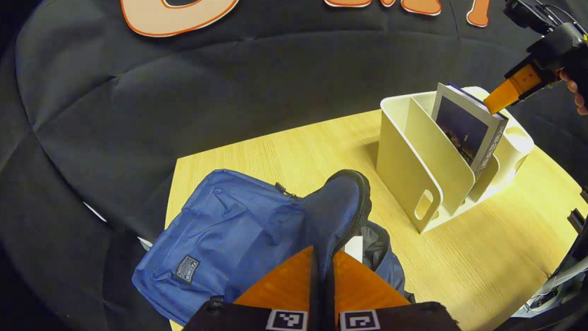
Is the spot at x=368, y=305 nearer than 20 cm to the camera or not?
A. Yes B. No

A. Yes

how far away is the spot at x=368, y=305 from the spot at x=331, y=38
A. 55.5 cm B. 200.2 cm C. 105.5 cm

A. 55.5 cm

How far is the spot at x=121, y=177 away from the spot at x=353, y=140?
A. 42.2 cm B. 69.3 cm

B. 69.3 cm

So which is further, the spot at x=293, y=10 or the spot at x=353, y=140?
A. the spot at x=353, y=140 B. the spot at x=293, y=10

A. the spot at x=353, y=140

